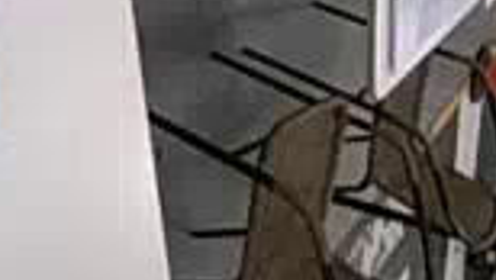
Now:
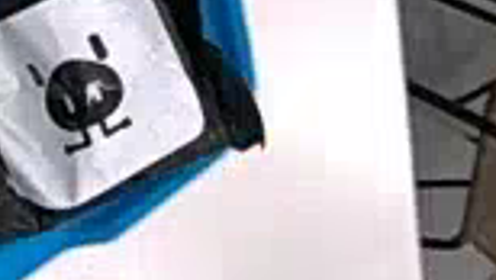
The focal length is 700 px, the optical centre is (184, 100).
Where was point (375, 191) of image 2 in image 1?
[125, 216]
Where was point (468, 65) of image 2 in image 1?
[253, 124]
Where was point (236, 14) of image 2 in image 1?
out of view
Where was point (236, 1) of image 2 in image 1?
out of view
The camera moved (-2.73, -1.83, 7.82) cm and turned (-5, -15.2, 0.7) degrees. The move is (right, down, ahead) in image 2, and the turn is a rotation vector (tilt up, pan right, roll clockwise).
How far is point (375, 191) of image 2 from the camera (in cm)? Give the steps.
Match in image 1: (125, 216)
Lens distortion: small
Corrected for the turn = (125, 216) rotated by (5, 15.2, -0.7) degrees = (313, 154)
Parallax in x = 313 - 375 = -62 px
Pixels from centre = 313 - 184 = 129 px
Depth = (focal length * move right - pixels from centre * move ahead) / parallax = (700 * (-2.73) - 129 * 7.82) / (-62) = (-1911 - 1008.78) / (-62) = -2919.78 / (-62) = 47.1 cm
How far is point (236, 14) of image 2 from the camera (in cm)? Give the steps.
Match in image 1: out of view, so can't triangulate
Depth ~ 23.4 cm
